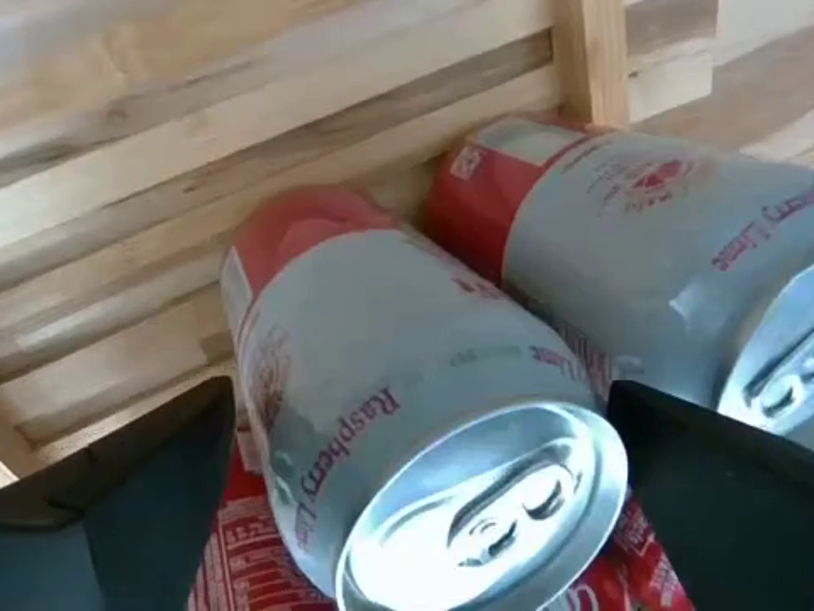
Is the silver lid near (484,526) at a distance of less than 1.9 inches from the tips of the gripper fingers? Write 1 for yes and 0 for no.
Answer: 1
